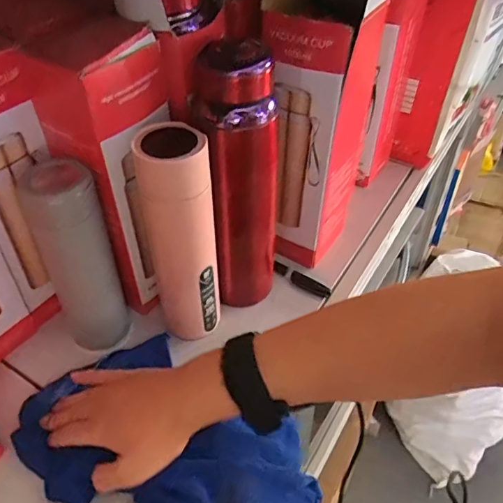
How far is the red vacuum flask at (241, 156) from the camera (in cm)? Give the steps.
Opposite edges: (234, 38), (234, 306)
Actual size ≈ 27.2 cm
Apparent size = 306 - 38 = 268 px
Focal length ≈ 490 px
Depth = focal length * actual size / apparent size = 490 * 27.2 / 268 = 49.7 cm
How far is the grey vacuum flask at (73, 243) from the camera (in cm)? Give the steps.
Opposite edges: (49, 158), (101, 350)
Actual size ≈ 20.3 cm
Apparent size = sqrt((101 - 49)^2 + (350 - 158)^2) = 199 px
Depth = focal length * actual size / apparent size = 490 * 20.3 / 199 = 50.0 cm
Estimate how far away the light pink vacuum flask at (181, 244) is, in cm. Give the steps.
Opposite edges: (166, 122), (193, 341)
Actual size ≈ 21.6 cm
Apparent size = sqrt((193 - 166)^2 + (341 - 122)^2) = 221 px
Depth = focal length * actual size / apparent size = 490 * 21.6 / 221 = 47.9 cm
